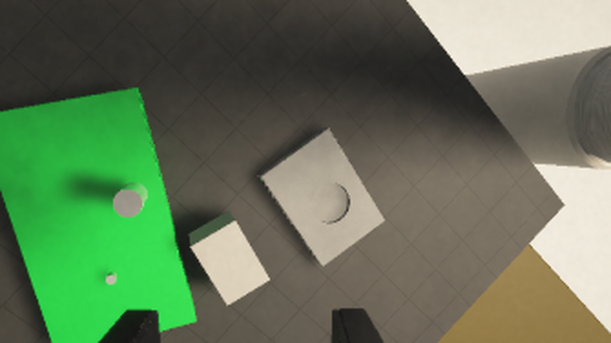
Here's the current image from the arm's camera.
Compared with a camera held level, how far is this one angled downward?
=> about 73°
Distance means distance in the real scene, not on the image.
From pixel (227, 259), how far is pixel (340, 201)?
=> about 4 inches
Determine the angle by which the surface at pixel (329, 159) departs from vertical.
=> about 90°
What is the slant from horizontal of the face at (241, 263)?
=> about 0°
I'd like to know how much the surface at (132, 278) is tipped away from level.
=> about 0°
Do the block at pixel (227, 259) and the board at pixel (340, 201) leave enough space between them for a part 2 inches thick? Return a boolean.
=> false
